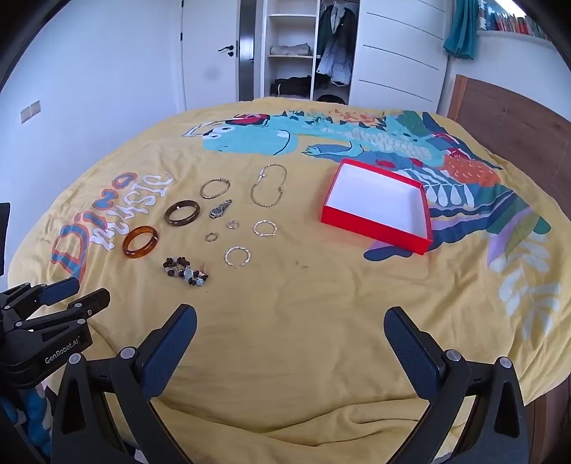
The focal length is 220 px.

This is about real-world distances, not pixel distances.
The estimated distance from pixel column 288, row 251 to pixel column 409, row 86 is 170.8cm.
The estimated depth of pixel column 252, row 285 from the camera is 29.2cm.
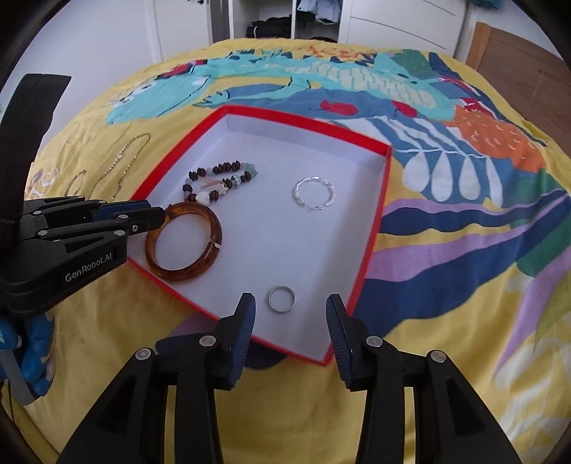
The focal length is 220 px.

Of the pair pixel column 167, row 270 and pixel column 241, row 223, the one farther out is pixel column 241, row 223.
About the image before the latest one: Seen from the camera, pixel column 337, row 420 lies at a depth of 17.6cm.
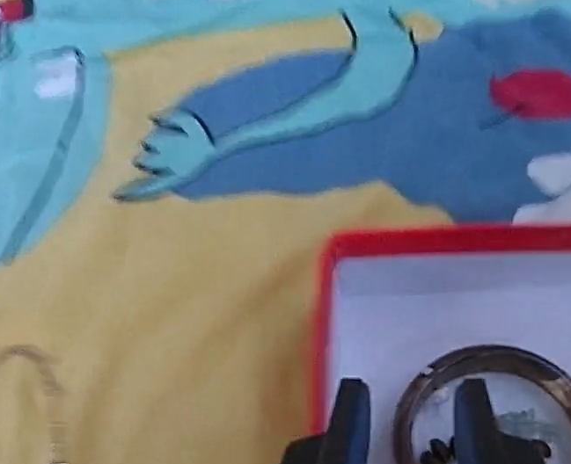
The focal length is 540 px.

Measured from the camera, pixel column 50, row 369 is 22.7cm away.
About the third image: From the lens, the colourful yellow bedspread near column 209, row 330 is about 22.2cm away.
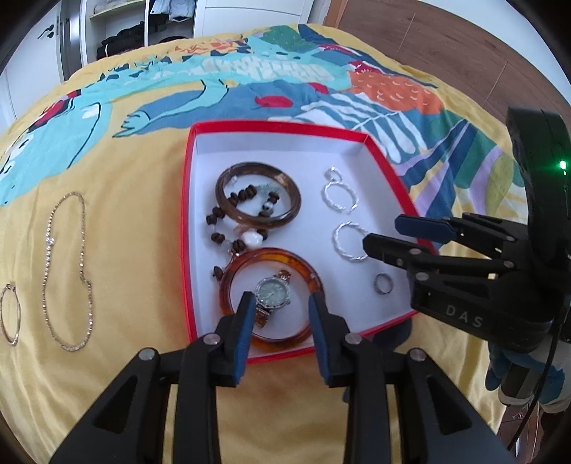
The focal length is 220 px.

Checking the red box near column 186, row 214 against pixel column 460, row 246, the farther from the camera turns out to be pixel column 460, row 246.
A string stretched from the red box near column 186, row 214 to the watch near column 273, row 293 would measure 8.1cm.
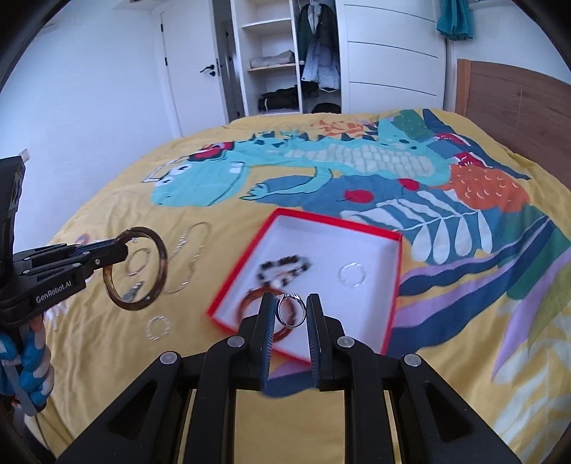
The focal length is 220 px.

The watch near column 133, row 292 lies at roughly 31.1cm from the camera.
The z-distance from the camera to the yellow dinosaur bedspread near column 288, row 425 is 16.5cm.
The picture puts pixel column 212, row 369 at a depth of 6.4cm.
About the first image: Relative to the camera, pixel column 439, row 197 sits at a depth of 47.0cm.
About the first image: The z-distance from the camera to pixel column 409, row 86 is 115.9cm.
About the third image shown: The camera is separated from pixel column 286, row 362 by 20.6cm.
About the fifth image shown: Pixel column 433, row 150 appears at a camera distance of 55.3cm.
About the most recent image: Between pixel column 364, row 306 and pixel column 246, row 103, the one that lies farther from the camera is pixel column 246, row 103.
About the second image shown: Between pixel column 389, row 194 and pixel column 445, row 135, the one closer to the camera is pixel column 389, row 194.
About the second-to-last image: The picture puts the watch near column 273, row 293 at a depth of 14.9cm.
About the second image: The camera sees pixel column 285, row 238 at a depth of 18.3cm.
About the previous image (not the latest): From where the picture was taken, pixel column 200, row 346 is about 7.1cm away.
